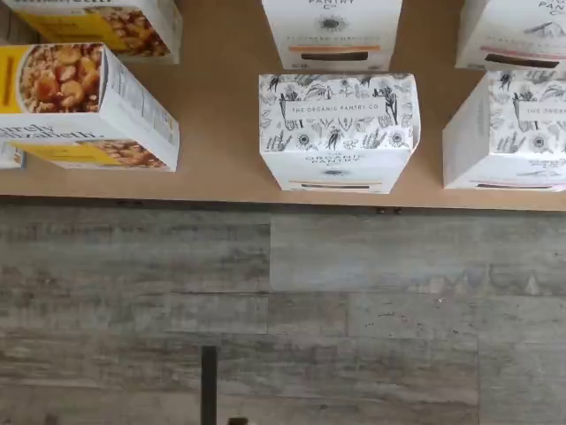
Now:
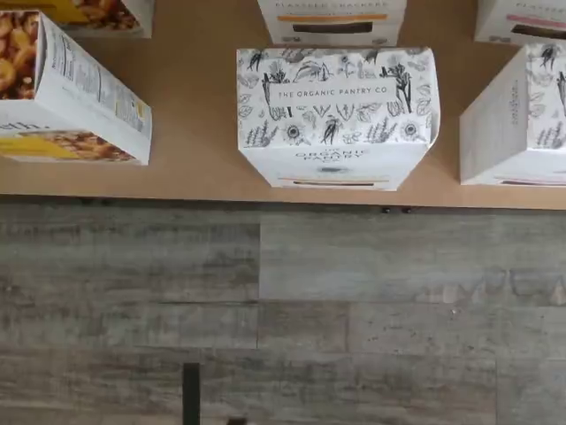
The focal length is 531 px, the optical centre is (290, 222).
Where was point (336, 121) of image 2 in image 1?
[338, 131]
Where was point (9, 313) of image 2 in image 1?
[46, 303]
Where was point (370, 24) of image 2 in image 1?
[365, 53]
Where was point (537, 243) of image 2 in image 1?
[512, 240]
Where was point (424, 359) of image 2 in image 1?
[414, 343]
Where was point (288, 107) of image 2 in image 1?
[300, 120]
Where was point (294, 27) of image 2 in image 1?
[303, 55]
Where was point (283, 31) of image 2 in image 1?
[293, 59]
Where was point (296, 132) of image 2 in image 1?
[306, 139]
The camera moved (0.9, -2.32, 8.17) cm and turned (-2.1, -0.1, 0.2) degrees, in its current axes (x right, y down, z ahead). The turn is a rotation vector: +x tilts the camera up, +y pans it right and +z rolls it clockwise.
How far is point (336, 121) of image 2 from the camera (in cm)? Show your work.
In image 1: (338, 131)
Lens distortion: small
Corrected for the turn = (338, 131) rotated by (2.1, 0.1, -0.2) degrees = (339, 111)
Shift in y = 111 - 121 = -10 px
Pixels from centre = 111 - 222 = -111 px
Depth = (focal length * move down - pixels from centre * move ahead) / shift = (531 * (-2.32) - (-111) * 8.17) / (-10) = (-1231.92 - (-906.87)) / (-10) = -325.05 / (-10) = 32.5 cm
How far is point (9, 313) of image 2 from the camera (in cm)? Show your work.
In image 1: (46, 303)
Lens distortion: small
Corrected for the turn = (46, 303) rotated by (2.1, 0.1, -0.2) degrees = (49, 284)
Shift in x = 49 - 9 = 40 px
Pixels from centre = 49 - 290 = -241 px
Depth = (focal length * move right - pixels from centre * move ahead) / shift = (531 * 0.9 - (-241) * 8.17) / 40 = (477.9 - (-1968.97)) / 40 = 2446.87 / 40 = 61.2 cm
